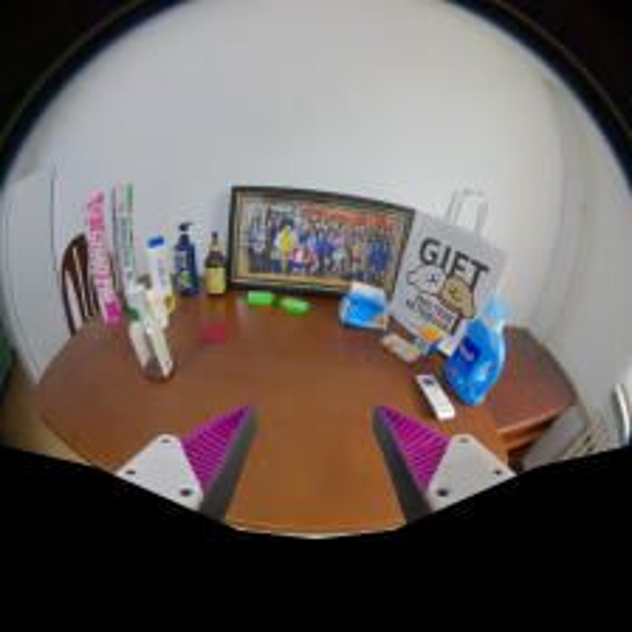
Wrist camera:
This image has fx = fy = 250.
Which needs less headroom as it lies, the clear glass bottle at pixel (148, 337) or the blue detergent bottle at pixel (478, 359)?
the clear glass bottle
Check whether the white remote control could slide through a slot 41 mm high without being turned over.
yep
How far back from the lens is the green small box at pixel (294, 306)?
718 mm
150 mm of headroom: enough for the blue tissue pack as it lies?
yep
